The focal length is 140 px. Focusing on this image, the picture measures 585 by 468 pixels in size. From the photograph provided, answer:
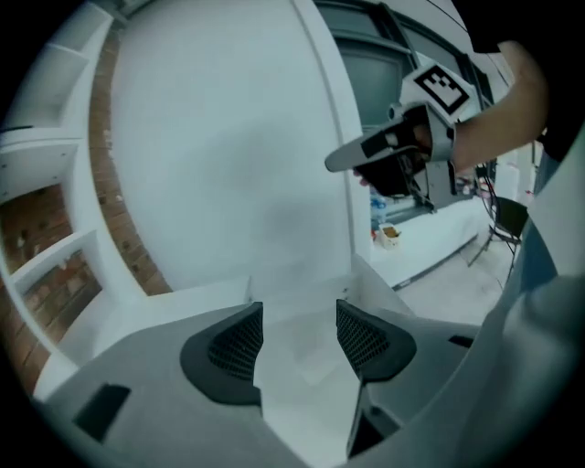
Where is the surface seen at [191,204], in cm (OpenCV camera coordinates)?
(-43.0, -12.1, 48.8)

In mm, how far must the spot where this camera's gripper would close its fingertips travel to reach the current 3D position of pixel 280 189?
473

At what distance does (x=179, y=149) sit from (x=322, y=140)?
1.855 ft

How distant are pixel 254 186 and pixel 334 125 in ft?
1.297

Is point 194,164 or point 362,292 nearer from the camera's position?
point 362,292

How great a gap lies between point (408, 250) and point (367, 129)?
791mm

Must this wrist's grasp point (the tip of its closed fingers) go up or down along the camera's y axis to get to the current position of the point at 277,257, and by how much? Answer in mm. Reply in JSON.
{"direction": "down", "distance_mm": 58}

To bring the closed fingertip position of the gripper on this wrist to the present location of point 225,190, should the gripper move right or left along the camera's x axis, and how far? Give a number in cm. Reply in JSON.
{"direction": "left", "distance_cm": 28.1}

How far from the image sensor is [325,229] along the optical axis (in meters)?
0.611

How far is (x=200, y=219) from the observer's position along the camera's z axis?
517 mm

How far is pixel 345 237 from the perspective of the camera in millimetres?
641

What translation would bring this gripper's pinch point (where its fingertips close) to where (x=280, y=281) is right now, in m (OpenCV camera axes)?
(-0.086, 0.194, 0.579)

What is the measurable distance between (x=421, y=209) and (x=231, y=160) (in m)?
1.444

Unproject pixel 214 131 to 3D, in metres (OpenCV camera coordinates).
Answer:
(-0.302, -0.383, 0.403)

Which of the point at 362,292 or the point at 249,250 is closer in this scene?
the point at 362,292

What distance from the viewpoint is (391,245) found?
0.740 m

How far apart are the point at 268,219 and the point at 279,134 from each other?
33.3 centimetres

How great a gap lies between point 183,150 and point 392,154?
0.663m

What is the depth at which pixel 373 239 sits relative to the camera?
853 mm

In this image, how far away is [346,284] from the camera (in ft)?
0.856

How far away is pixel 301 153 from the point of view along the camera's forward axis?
478 mm

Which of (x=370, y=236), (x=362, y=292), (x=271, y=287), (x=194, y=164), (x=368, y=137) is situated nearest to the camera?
(x=368, y=137)

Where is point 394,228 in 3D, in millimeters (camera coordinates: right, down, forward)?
(629, -28, 768)

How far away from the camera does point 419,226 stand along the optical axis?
0.864 metres

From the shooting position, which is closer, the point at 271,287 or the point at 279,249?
the point at 279,249

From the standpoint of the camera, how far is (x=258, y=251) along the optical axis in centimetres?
60.9

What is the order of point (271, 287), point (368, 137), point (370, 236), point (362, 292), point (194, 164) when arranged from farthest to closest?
point (271, 287), point (370, 236), point (194, 164), point (362, 292), point (368, 137)
